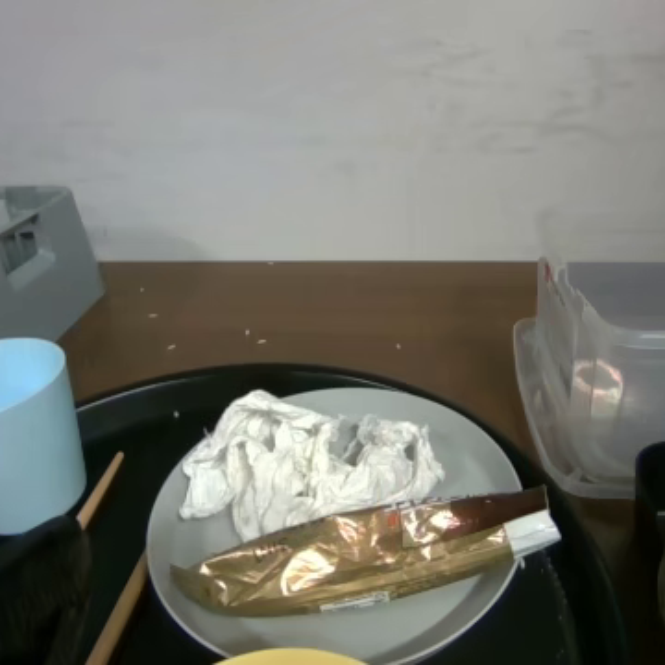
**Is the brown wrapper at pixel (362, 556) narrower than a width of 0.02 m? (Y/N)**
N

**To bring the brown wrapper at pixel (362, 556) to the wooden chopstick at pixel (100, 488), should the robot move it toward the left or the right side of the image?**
left

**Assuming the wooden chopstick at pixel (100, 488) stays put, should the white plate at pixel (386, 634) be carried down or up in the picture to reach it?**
up

